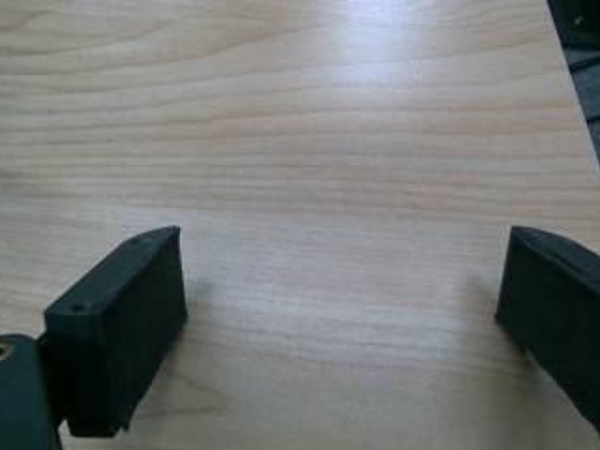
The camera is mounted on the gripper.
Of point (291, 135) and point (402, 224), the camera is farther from point (291, 135).
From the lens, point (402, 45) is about 7.8 inches away.
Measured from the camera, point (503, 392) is 4.8 inches away.
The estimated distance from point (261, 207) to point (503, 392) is 4.0 inches.
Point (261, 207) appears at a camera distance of 6.2 inches.
